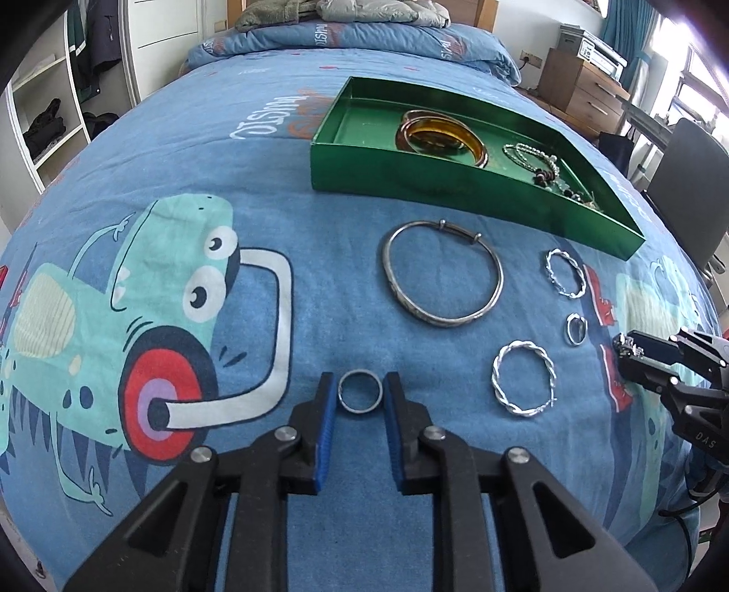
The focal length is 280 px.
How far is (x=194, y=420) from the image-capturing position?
10.2cm

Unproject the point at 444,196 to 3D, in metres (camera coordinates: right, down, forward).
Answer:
(0.055, -0.072, 0.167)

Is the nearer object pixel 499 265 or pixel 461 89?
pixel 499 265

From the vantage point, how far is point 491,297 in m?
0.142

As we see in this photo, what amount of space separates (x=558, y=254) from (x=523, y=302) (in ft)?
0.208

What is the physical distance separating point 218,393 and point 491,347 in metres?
0.133

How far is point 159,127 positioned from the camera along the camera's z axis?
0.264 meters

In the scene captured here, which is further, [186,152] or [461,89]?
[461,89]

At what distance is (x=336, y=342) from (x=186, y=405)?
78 mm

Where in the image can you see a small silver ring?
(360, 410)

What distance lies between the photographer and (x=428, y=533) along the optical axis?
8.5 cm

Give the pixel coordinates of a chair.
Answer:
[693, 182]

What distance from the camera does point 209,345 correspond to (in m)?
0.121

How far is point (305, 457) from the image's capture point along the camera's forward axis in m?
0.072

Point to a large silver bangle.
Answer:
[391,278]

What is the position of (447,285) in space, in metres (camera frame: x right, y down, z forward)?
(0.047, -0.011, 0.145)

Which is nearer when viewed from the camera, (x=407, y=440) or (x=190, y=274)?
(x=407, y=440)

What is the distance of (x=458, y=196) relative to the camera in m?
0.165

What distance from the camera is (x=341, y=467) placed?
9.9cm

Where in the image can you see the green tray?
(410,169)

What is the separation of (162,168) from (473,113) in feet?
1.197
